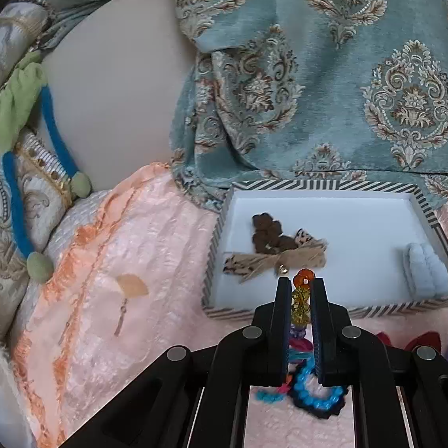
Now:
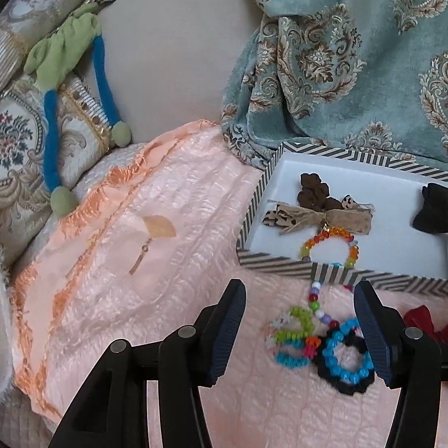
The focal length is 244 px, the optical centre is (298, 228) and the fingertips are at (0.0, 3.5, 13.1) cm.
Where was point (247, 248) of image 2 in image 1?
[212, 301]
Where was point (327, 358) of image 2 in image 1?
[299, 391]
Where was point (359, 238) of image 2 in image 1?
[316, 272]
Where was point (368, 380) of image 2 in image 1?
[339, 404]
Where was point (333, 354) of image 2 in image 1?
[304, 387]
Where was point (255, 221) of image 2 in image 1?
[216, 271]
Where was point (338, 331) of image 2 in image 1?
[305, 366]
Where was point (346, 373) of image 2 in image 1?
[318, 402]
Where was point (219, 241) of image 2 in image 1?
[187, 297]
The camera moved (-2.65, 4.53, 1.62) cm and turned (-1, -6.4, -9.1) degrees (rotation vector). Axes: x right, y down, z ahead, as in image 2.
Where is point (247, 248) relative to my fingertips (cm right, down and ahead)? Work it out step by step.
In image 1: (212, 301)
Lens distortion: too large to triangulate
Estimated depth: about 27.0 cm
Right of the camera: about -5.8 cm
Down from the camera: about 2.2 cm
From the fingertips = (right, down, depth) - fingertips = (-5.8, 2.2, 27.0) - (0.0, 3.5, 13.1) = (-5.8, -1.3, 13.9) cm
Between the fingers? no
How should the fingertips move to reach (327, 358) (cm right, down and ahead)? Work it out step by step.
In image 1: (299, 391)
Lens distortion: too large to triangulate
Estimated depth: about 19.2 cm
Right of the camera: about 2.5 cm
Down from the camera: about 11.3 cm
From the fingertips = (right, down, depth) - fingertips = (2.5, 11.3, 19.2) - (0.0, 3.5, 13.1) = (2.5, 7.8, 6.1) cm
Between the fingers? no
